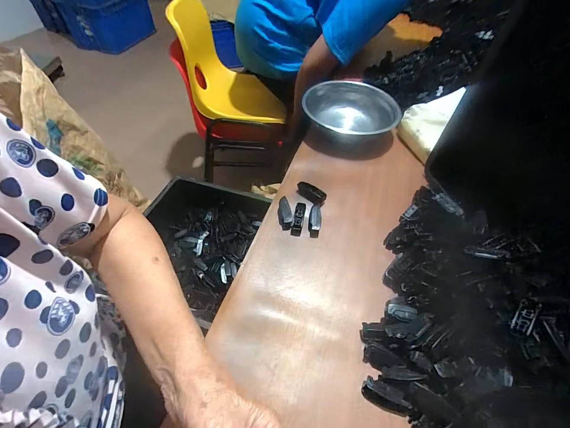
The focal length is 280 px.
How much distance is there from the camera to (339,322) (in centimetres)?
35.9

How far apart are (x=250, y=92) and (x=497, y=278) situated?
3.535 ft

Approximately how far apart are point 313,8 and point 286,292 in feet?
2.632

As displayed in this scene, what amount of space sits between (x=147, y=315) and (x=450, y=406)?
0.311 meters

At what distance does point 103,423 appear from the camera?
0.320 metres

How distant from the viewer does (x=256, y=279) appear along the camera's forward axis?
39.5 centimetres

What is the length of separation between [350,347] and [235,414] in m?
0.178

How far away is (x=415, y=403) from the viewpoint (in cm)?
29.1

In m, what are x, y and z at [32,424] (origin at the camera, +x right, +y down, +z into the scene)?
(-0.191, 0.159, 0.209)

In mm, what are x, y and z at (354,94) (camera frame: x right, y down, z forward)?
(169, -292, 678)

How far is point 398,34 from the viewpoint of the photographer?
109.5 cm

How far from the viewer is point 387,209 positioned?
1.567 ft

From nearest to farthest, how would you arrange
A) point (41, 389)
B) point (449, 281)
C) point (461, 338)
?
point (41, 389) → point (461, 338) → point (449, 281)

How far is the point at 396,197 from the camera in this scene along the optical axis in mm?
496

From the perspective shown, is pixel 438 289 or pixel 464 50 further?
pixel 464 50

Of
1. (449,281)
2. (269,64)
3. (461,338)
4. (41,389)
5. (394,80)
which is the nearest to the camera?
(41,389)

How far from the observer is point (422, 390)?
28.9cm

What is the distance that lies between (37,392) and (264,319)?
0.219 metres

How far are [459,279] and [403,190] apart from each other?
0.208 metres

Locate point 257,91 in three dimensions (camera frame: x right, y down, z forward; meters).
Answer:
(-0.113, -0.512, 1.159)

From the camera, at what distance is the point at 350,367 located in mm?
326

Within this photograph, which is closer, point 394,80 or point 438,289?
point 438,289

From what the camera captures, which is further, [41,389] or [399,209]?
[399,209]
